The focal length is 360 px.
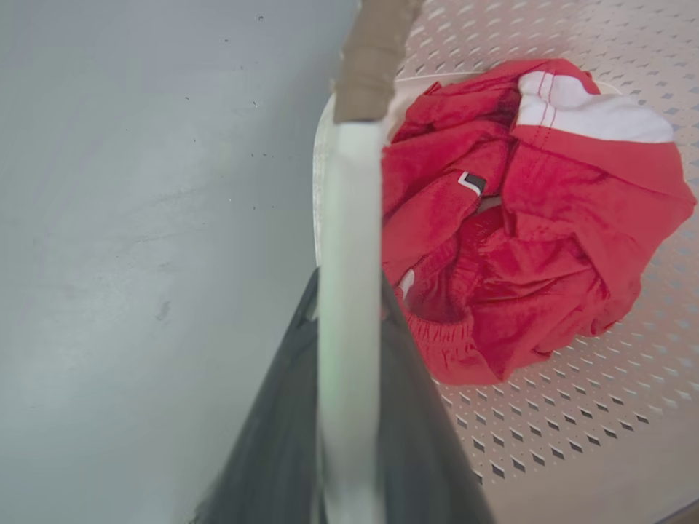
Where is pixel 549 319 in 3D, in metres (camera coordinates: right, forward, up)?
(0.133, 0.235, -0.038)

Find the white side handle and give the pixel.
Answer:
[349,219]

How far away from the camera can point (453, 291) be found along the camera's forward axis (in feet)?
0.813

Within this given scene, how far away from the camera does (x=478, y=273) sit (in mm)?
242

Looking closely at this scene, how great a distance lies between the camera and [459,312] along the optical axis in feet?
0.810

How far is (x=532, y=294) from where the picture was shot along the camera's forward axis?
0.240 meters

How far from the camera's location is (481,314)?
24.6cm

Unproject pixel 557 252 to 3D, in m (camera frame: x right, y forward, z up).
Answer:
(0.137, 0.230, 0.006)

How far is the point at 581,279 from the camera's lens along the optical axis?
0.769 ft

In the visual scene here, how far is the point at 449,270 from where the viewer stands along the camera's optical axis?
0.822 feet

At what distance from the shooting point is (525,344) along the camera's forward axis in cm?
23.8
